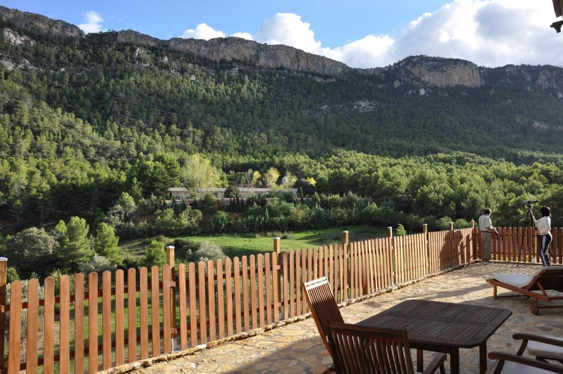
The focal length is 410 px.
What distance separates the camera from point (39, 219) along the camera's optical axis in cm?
4703

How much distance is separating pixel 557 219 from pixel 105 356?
25.7 m

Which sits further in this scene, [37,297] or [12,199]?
[12,199]

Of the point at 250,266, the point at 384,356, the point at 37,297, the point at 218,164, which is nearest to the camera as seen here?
the point at 384,356

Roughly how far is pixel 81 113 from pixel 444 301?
76.7 meters

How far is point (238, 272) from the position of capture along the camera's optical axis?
4715 mm

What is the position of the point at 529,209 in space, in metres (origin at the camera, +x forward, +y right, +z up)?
(9.48, 5.76, -0.53)

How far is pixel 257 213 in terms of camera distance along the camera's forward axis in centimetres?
4266

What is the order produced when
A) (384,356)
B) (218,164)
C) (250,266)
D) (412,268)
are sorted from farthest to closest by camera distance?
(218,164) → (412,268) → (250,266) → (384,356)

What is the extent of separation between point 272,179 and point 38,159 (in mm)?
34479

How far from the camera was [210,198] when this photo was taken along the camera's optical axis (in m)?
46.9

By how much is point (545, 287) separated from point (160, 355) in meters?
4.93

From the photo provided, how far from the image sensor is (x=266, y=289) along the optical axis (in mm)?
5066

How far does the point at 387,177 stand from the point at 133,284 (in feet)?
148

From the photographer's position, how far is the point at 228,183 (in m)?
64.5

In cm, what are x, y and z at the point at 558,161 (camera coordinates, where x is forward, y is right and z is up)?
(4797, 3248, 294)

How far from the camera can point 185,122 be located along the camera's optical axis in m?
78.4

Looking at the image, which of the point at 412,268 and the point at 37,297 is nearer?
the point at 37,297

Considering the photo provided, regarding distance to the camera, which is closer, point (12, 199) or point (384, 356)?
point (384, 356)

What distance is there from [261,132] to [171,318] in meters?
75.2

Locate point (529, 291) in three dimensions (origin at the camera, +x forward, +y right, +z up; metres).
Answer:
(5.51, 3.34, -1.41)

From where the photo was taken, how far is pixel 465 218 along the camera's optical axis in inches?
1359

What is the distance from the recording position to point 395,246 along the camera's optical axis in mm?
7523
